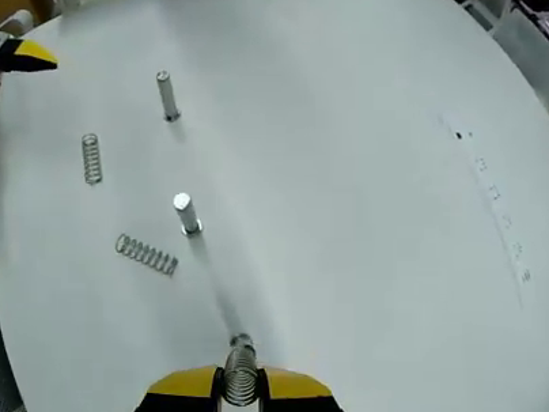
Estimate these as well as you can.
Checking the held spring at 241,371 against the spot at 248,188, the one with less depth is the held spring at 241,371.
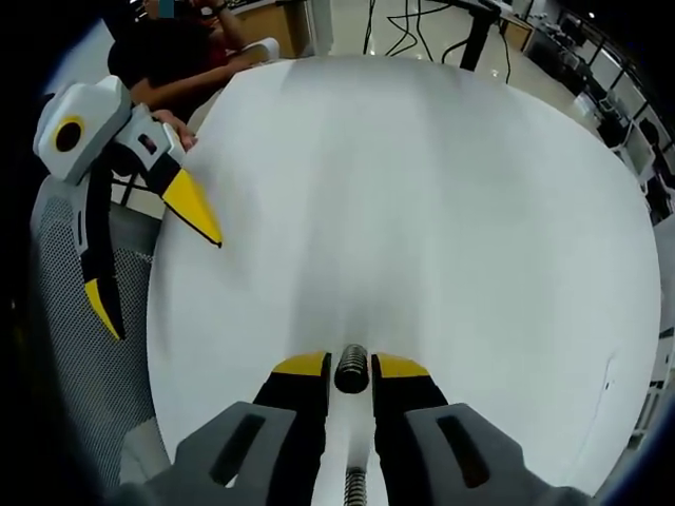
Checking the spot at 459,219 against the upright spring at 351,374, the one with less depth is the upright spring at 351,374.
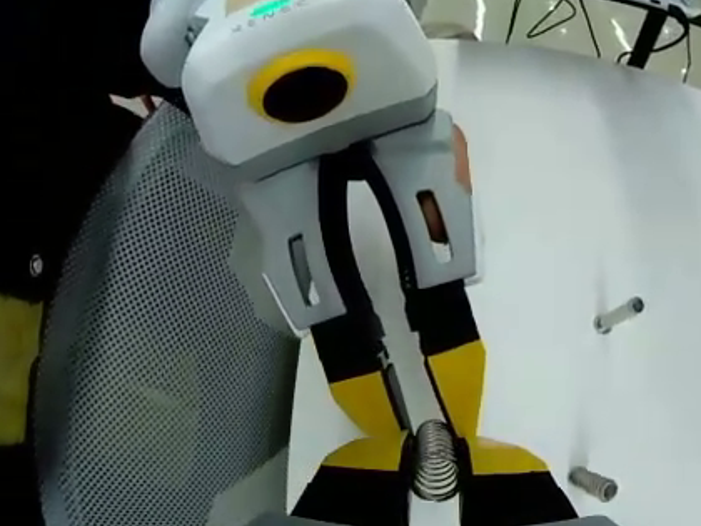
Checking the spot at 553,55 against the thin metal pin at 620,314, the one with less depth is the thin metal pin at 620,314.
